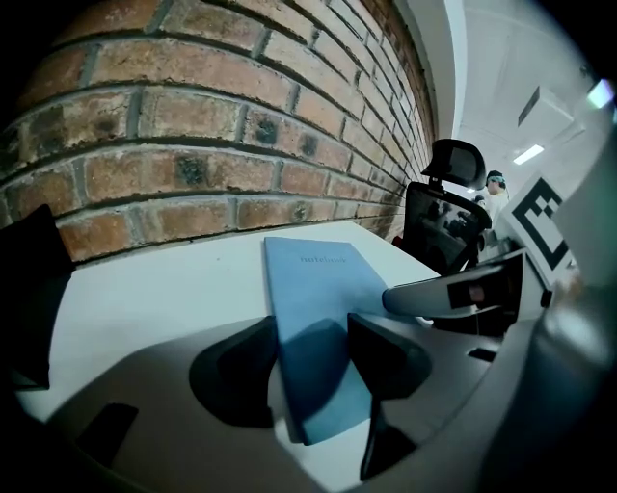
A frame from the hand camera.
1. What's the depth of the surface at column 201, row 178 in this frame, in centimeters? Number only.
13.6
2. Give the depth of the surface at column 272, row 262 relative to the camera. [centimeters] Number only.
13.5
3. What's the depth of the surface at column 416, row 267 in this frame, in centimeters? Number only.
27.6
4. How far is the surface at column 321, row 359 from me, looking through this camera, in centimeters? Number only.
8.7
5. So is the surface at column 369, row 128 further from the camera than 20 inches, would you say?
no
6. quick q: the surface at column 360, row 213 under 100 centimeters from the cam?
yes
